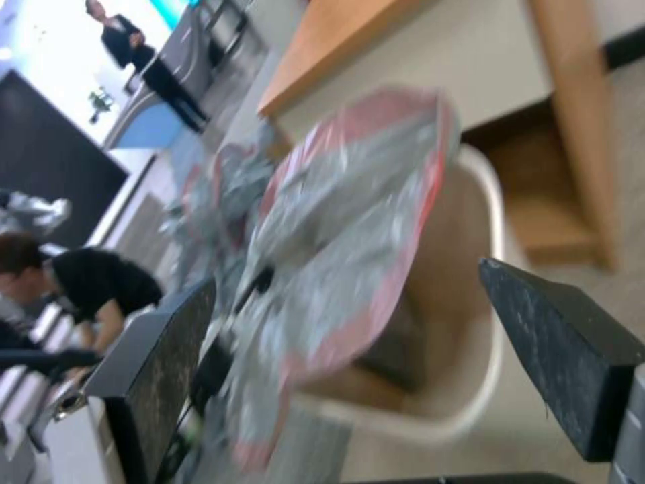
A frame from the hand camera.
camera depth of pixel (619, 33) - 62.4 centimeters
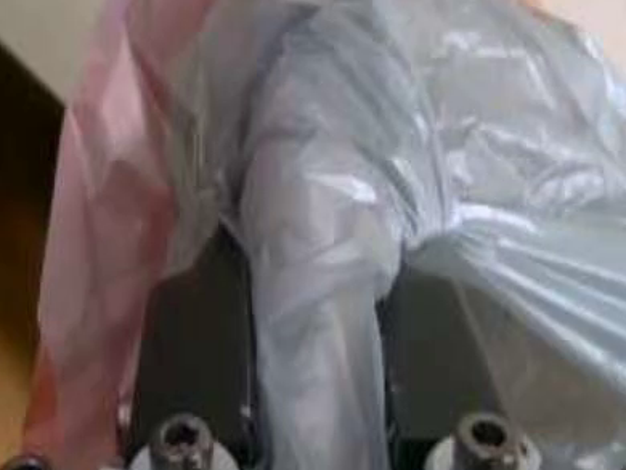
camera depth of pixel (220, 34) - 14.6 centimeters
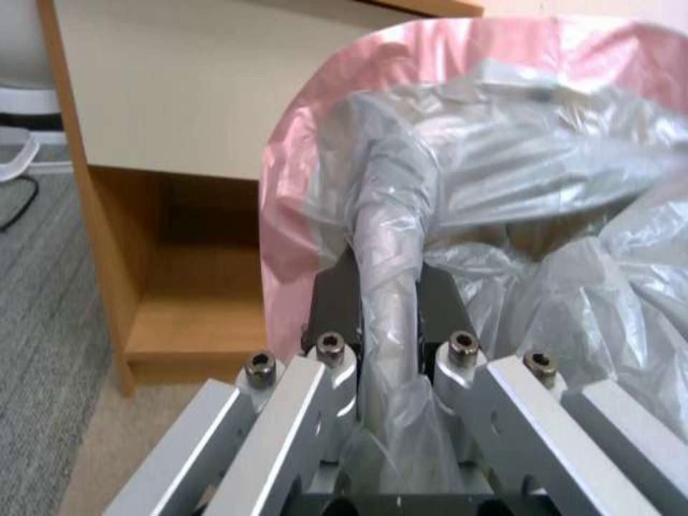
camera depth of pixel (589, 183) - 14.8 centimeters
